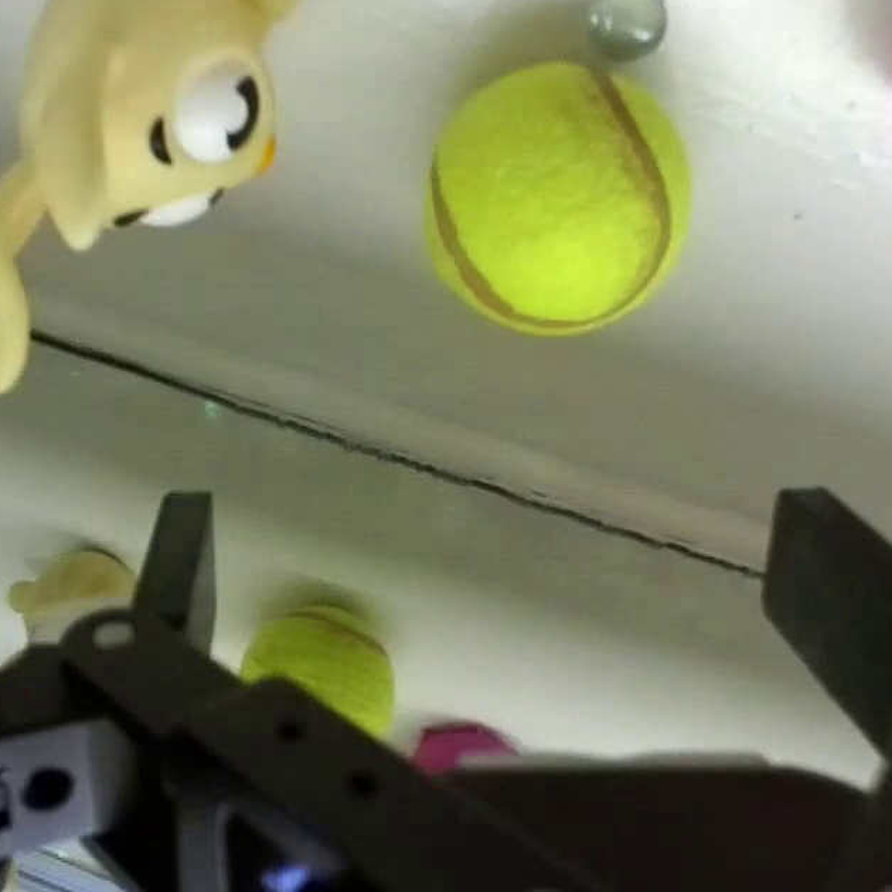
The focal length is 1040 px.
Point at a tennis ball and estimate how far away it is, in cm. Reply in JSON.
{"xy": [557, 179], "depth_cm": 22.2}
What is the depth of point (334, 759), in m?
0.09
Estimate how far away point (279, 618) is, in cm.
45.7
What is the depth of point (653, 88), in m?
0.27
